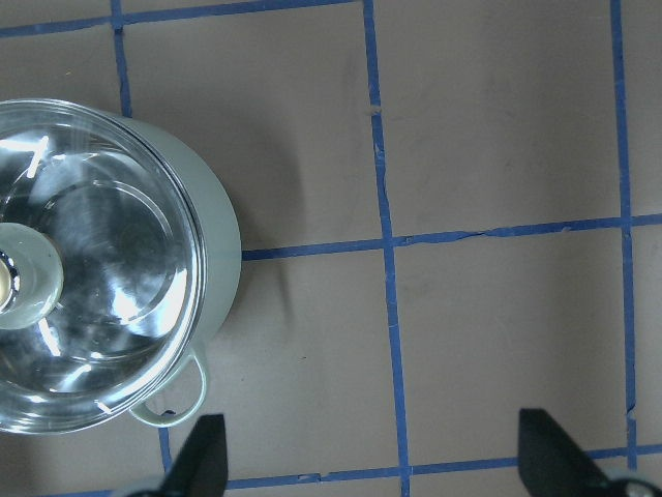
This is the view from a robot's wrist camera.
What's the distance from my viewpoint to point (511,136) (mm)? 462 millimeters.
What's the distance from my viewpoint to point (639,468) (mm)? 488 millimeters.
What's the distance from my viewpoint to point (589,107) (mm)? 459 millimeters.
